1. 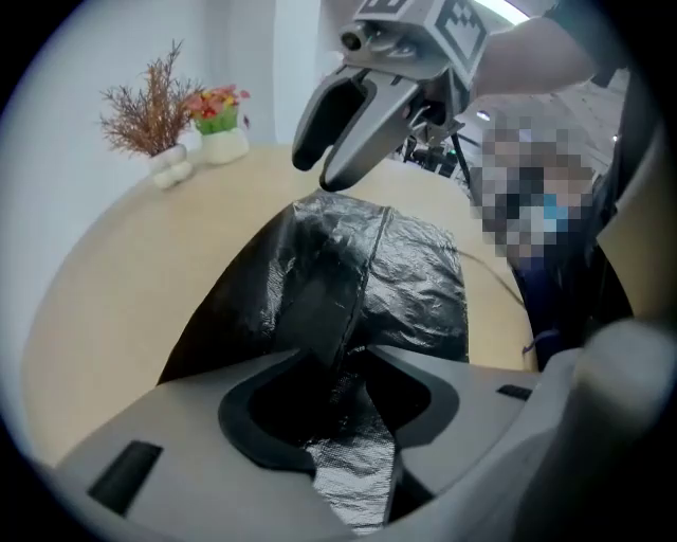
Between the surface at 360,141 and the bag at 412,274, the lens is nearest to the surface at 360,141.
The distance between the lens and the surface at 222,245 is 151mm.
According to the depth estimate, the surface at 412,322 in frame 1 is 112mm from the camera.
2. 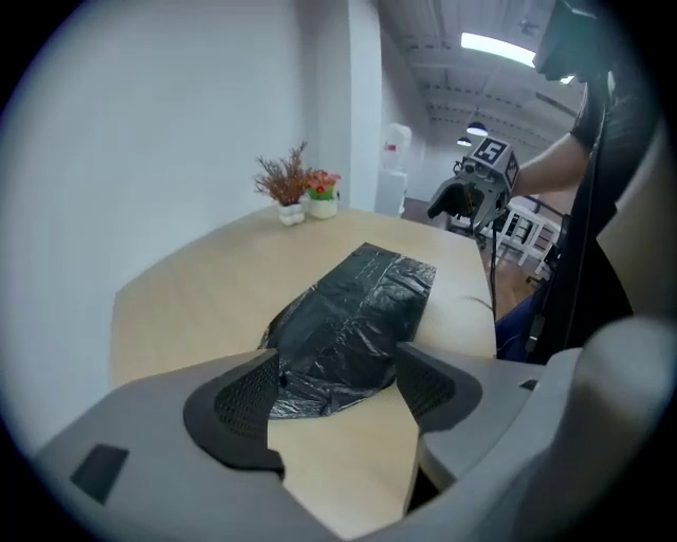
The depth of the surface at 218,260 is 443mm.
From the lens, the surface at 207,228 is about 613mm away.
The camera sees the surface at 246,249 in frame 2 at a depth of 489mm.
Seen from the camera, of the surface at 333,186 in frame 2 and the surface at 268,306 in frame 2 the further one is the surface at 333,186 in frame 2.
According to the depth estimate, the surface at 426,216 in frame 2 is 2770mm from the camera.
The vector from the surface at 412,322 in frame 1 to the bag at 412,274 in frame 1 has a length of 42mm.
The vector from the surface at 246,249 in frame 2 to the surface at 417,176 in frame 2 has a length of 4315mm.
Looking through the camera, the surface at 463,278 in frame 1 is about 141mm away.
